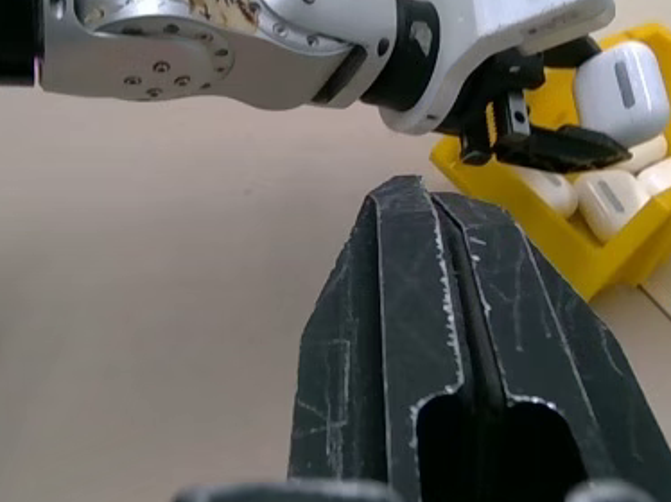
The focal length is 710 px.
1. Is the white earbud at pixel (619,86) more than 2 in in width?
No
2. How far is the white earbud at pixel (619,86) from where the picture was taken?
32.5 cm
